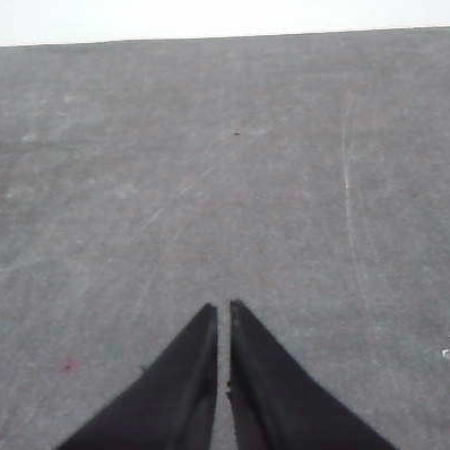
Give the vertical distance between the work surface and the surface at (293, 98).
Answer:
Approximately 0.0 centimeters.
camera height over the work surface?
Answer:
Approximately 20.6 centimeters.
